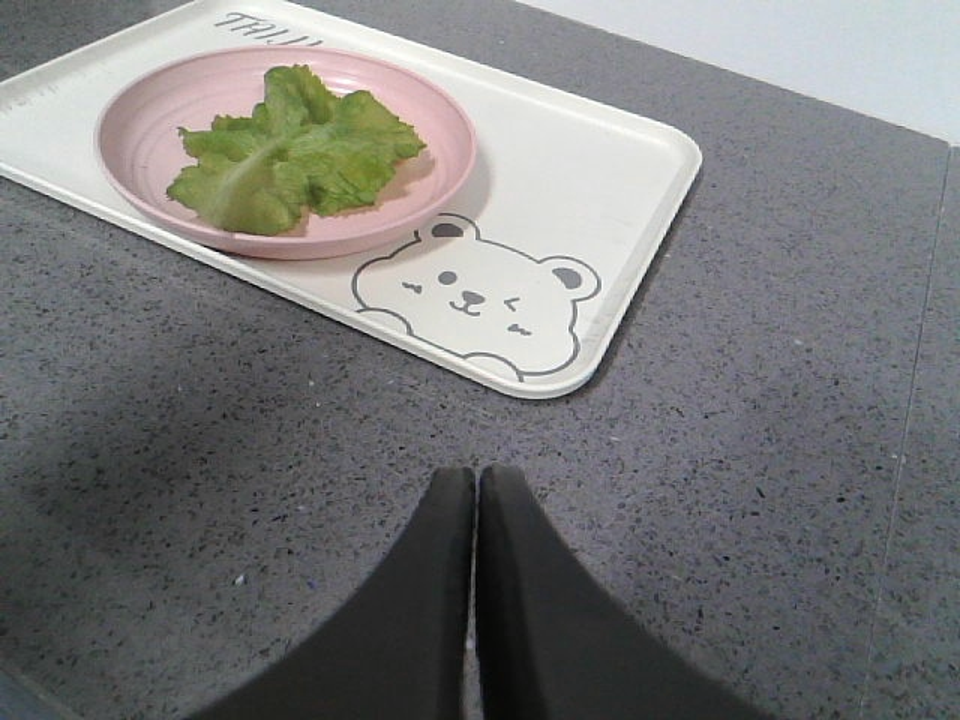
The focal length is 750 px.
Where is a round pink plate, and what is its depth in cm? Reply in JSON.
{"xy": [198, 89], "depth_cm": 45.7}
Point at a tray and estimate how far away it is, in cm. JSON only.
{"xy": [512, 288], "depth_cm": 38.6}
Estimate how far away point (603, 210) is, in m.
0.448
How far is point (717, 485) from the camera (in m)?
0.316
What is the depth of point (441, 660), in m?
0.067
